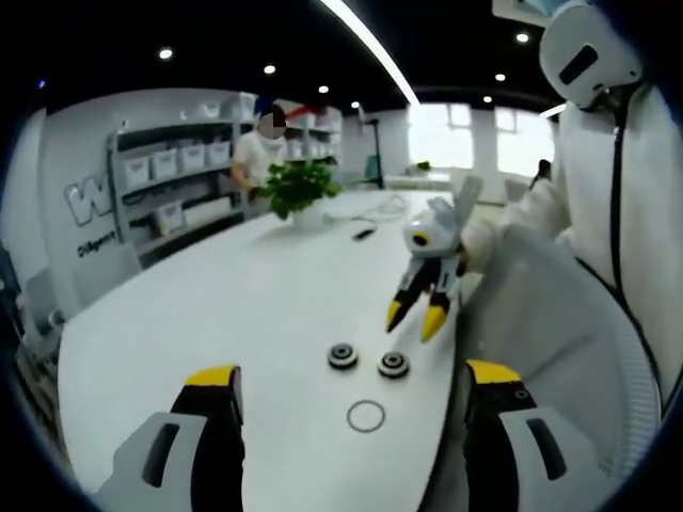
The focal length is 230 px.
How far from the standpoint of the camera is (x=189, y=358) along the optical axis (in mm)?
301

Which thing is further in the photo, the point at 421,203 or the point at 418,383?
the point at 421,203

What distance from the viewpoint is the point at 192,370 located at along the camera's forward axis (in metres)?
0.28

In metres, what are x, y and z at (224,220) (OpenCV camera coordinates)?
(-1.639, -0.545, 2.664)

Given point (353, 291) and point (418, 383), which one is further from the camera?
point (353, 291)

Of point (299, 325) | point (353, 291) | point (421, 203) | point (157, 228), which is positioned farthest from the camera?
point (157, 228)

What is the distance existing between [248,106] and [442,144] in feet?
13.26

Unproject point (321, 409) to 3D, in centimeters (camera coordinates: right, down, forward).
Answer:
(-3.2, 17.9, 23.2)

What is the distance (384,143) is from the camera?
191.11 inches

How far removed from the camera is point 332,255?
677 mm

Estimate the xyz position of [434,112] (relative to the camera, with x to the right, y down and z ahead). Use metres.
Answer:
(1.985, -3.410, 4.114)

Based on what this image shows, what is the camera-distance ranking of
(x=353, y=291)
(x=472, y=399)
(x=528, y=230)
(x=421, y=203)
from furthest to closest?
1. (x=421, y=203)
2. (x=353, y=291)
3. (x=528, y=230)
4. (x=472, y=399)

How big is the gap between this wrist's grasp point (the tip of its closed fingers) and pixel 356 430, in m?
0.16

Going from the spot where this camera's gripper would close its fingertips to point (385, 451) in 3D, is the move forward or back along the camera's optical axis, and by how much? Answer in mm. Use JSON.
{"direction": "forward", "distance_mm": 58}

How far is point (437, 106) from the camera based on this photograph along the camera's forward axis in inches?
158.65

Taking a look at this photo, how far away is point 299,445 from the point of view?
0.606ft

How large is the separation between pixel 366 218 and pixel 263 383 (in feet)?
2.94

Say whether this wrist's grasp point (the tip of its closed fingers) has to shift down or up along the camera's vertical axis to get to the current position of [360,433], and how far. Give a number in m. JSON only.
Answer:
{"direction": "down", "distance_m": 0.132}

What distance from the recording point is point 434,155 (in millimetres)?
4455

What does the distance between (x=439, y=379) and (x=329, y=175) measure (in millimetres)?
841

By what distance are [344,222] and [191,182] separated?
237.6cm

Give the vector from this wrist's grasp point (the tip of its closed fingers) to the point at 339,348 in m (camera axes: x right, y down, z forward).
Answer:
(-0.015, 0.064, 0.189)

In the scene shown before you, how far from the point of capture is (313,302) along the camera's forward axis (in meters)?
0.45

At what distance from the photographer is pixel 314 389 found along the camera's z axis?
0.853ft

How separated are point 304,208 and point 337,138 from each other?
13.824ft

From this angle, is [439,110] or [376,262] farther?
[439,110]

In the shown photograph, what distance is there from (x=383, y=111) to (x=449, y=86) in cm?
188.0
